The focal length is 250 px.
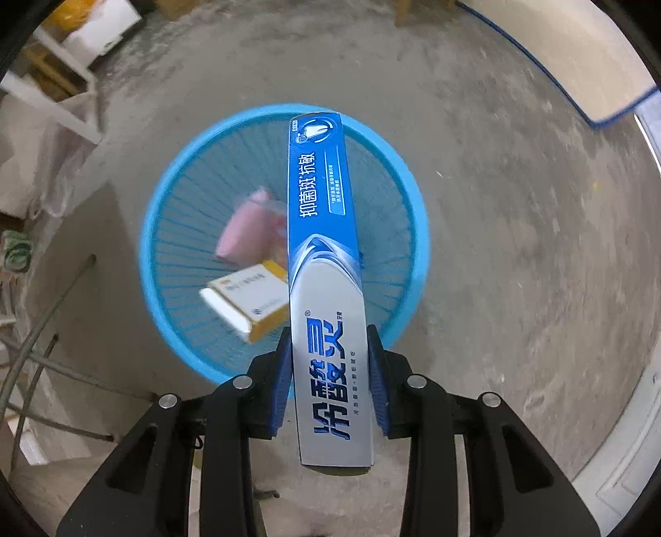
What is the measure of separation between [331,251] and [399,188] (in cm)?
10.4

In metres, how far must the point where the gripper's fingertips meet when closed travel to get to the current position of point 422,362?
0.302

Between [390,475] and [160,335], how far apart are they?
0.517 metres

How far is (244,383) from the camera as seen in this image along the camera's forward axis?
7.2cm

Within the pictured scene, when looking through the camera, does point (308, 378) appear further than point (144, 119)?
No

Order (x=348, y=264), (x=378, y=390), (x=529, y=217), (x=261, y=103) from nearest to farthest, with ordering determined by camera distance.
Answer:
(x=378, y=390) → (x=348, y=264) → (x=529, y=217) → (x=261, y=103)

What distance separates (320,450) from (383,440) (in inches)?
14.64

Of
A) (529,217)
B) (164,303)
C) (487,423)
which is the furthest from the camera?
(529,217)

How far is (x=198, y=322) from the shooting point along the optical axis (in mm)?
208

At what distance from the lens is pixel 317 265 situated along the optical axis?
0.371 feet

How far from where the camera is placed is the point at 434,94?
395 millimetres

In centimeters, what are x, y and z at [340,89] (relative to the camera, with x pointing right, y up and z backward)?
(2.6, 36.1, -40.6)

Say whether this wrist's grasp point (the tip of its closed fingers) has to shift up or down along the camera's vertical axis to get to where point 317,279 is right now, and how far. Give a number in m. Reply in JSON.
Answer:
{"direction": "up", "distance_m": 0.034}

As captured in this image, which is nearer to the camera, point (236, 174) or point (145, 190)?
point (236, 174)

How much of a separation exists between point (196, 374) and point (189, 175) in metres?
0.352

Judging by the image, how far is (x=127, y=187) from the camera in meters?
0.425

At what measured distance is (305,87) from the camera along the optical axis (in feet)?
1.347

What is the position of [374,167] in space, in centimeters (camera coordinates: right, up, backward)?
(4.0, 8.9, -19.9)

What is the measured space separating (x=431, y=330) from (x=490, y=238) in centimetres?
19.0

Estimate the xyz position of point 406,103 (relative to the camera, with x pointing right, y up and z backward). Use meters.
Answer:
(0.153, 0.328, -0.396)

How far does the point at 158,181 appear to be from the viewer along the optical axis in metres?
0.419

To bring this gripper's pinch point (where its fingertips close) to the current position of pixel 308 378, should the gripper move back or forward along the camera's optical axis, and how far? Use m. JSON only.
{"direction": "back", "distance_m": 0.031}

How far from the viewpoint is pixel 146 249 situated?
18.6cm

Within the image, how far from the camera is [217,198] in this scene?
0.852 ft

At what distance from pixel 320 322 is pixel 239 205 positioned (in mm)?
241

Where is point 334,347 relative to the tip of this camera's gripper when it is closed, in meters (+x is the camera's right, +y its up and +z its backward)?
(0.002, 0.006, 0.028)

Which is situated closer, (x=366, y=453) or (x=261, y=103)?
(x=366, y=453)
